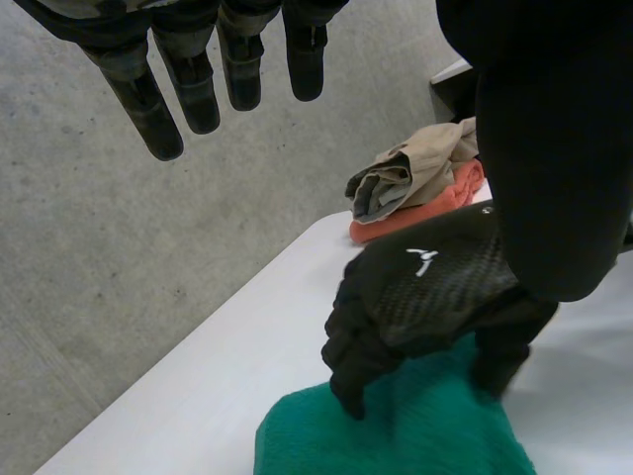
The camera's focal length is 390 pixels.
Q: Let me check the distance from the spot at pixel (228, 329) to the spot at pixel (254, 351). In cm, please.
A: about 12.8 centimeters
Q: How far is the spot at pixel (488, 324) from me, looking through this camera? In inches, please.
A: about 7.6 inches
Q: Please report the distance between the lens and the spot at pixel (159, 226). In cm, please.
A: about 71.1 centimeters
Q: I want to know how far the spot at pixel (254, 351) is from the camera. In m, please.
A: about 0.546 meters
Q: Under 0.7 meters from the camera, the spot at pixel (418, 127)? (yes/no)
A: no
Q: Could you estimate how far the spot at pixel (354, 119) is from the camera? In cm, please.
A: about 121.5 centimeters
